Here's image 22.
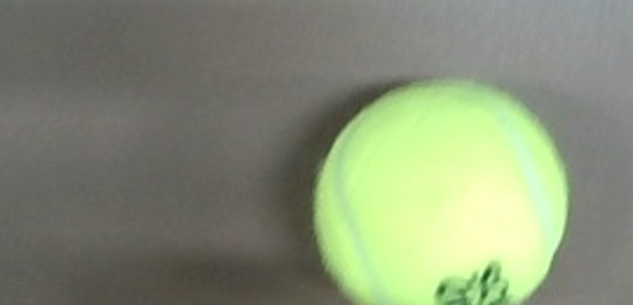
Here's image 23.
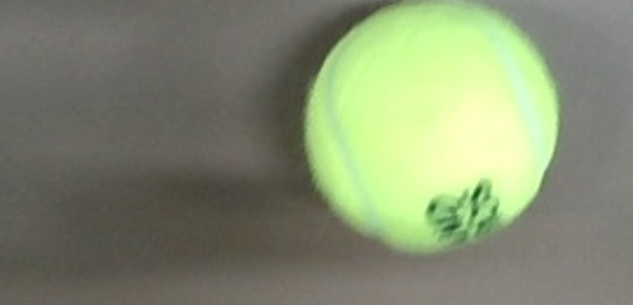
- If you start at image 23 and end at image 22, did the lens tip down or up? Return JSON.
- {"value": "up"}
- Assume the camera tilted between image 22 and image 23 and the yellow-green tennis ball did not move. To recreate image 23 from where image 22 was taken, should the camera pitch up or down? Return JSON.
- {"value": "down"}
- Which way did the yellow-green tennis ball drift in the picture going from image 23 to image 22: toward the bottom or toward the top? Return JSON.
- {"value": "toward the bottom"}
